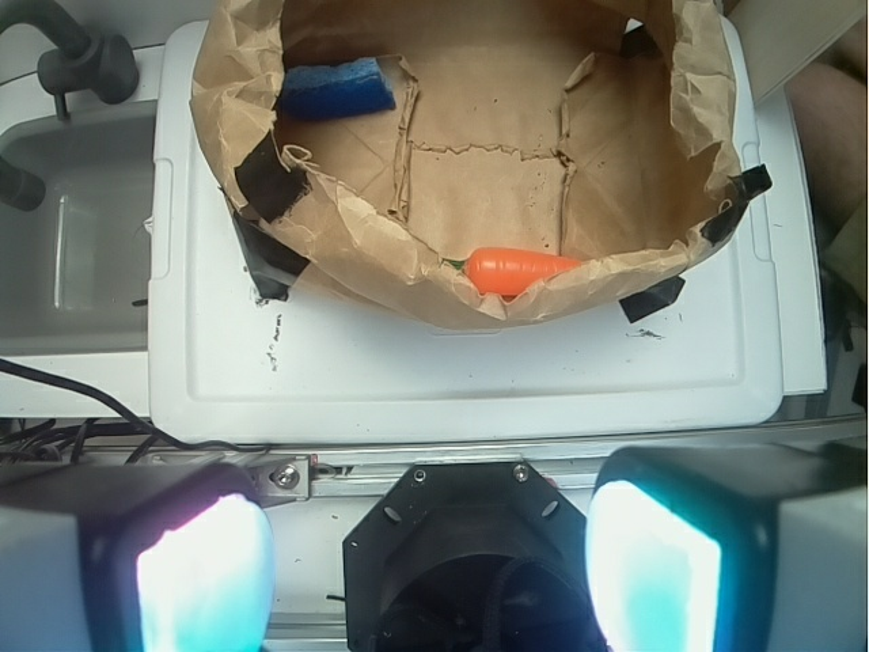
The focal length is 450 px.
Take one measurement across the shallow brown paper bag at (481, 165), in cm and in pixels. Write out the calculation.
Actual size ≈ 22.4 cm
Edge pixels: (209, 165), (739, 165)
Size in pixels = 739 − 209 = 530 px
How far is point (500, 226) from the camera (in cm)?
28.9
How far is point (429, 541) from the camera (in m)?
0.227
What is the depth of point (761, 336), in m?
0.278
